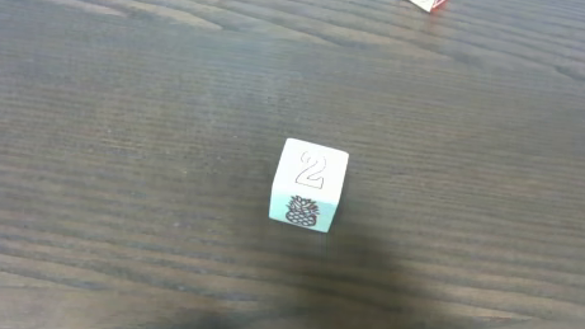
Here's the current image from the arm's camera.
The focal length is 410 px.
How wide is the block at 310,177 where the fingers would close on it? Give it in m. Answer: 0.029 metres.
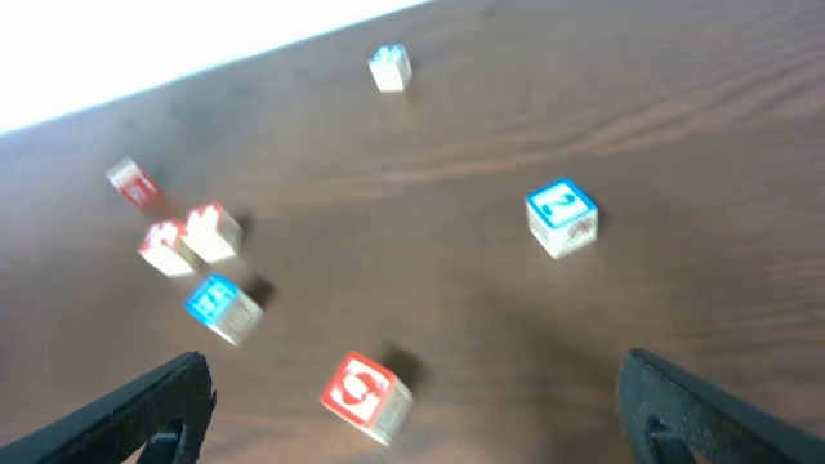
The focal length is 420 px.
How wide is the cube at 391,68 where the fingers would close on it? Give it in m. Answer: 0.039 metres.
